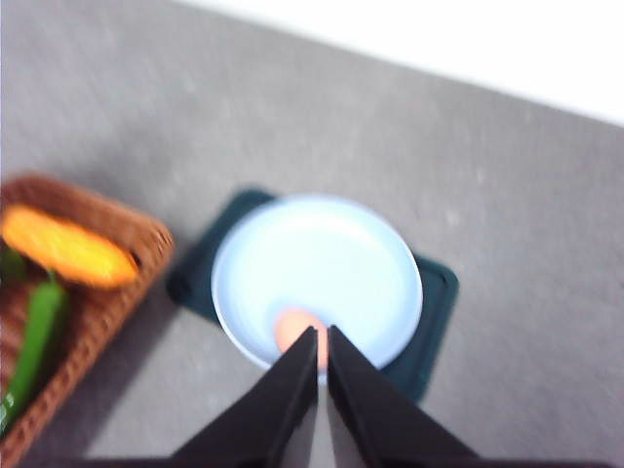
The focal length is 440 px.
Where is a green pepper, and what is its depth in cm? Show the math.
Position in the image: (49, 304)
Opposite edges: (19, 416), (55, 282)
Span in the image = √((55 - 19)² + (416 - 282)²) = 139 px
True span ≈ 11.2 cm
Depth = focal length · true span / span in the image = 440 · 11.2 / 139 = 35.5 cm
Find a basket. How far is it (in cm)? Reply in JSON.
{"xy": [104, 321], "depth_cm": 35.7}
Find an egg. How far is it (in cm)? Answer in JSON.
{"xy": [293, 321], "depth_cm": 37.9}
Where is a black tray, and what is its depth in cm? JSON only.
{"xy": [408, 370], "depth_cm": 40.2}
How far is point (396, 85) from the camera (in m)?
0.681
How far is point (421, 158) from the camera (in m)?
0.585
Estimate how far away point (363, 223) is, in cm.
47.8
